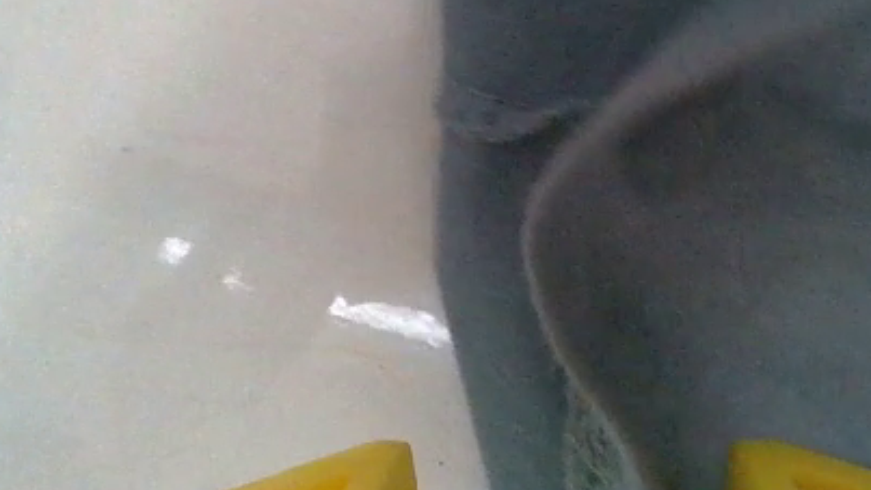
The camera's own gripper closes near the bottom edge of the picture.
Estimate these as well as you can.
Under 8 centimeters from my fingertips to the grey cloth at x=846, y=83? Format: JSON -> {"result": true}
